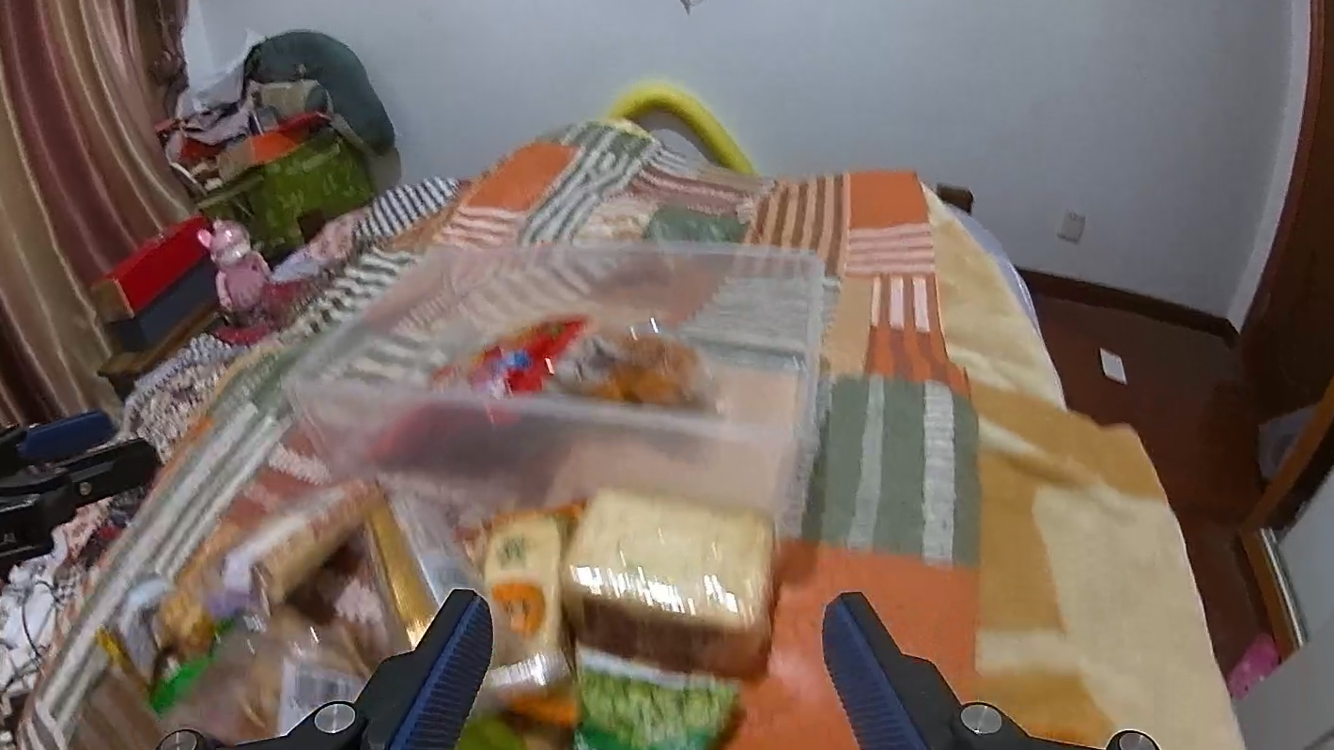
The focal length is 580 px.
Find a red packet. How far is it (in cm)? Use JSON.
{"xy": [520, 362], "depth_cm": 27.8}
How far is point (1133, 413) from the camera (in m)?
1.11
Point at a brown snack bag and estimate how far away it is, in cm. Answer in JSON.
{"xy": [643, 367], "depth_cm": 29.0}
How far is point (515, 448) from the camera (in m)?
0.24
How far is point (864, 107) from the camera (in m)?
1.29
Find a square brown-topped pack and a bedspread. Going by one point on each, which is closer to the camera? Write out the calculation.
Square brown-topped pack: pixel (671, 578), depth ≈ 20.5 cm
Bedspread: pixel (999, 494), depth ≈ 25.2 cm
Depths: 20.5 < 25.2
Answer: square brown-topped pack
